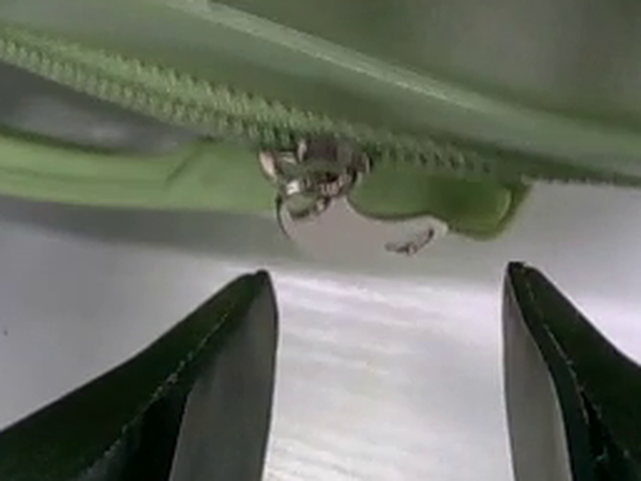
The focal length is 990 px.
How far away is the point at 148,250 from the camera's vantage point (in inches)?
9.74

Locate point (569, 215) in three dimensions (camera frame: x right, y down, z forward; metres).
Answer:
(0.057, -0.006, 0.222)

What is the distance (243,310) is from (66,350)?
5.30 inches

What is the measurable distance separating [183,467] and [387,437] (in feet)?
0.47

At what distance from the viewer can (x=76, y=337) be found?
25.0cm

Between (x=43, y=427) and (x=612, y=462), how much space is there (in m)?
0.05

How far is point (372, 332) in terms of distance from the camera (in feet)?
0.76

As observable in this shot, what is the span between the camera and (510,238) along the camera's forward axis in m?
0.23

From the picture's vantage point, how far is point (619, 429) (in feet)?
0.28

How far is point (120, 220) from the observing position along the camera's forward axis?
0.25m

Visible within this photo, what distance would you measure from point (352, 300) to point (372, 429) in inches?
1.19

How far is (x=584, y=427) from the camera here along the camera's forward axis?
0.09m

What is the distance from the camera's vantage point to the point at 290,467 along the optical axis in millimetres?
234

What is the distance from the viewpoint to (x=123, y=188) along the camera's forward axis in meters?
0.17

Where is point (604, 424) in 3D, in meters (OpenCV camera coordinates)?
(0.025, 0.016, 0.086)

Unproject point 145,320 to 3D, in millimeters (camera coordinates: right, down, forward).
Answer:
(-42, 19, 246)

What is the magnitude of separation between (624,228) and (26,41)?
14.3cm
